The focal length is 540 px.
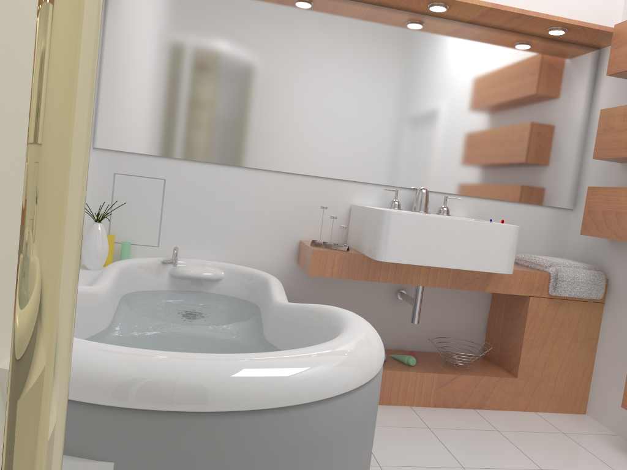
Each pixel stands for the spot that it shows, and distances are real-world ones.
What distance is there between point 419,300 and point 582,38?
163cm

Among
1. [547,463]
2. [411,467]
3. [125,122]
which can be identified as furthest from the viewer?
[125,122]

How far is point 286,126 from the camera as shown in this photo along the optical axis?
271 centimetres

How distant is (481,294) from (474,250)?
718mm

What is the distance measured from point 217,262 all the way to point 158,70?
952 millimetres

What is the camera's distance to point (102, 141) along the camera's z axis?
2554mm

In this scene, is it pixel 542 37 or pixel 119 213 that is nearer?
pixel 119 213

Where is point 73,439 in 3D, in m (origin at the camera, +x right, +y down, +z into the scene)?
(-0.39, 0.34, 0.89)

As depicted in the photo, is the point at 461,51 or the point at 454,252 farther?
the point at 461,51

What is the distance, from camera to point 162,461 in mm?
897

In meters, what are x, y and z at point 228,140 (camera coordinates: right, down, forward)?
(-0.42, -0.46, 2.66)

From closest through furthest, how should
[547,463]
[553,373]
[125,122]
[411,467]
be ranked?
[411,467] → [547,463] → [125,122] → [553,373]

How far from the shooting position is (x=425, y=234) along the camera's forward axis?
7.63 feet

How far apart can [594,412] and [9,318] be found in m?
3.09

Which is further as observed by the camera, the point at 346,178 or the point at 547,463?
the point at 346,178

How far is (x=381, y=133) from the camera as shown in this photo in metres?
2.80

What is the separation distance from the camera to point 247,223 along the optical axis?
2727 millimetres

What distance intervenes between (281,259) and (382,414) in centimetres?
89

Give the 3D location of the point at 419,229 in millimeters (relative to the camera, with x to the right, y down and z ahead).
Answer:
(454, -22, 2319)

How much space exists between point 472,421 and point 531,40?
78.2 inches

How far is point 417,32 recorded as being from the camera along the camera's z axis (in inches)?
109

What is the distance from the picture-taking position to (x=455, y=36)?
282 centimetres

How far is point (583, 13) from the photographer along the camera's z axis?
2795 millimetres
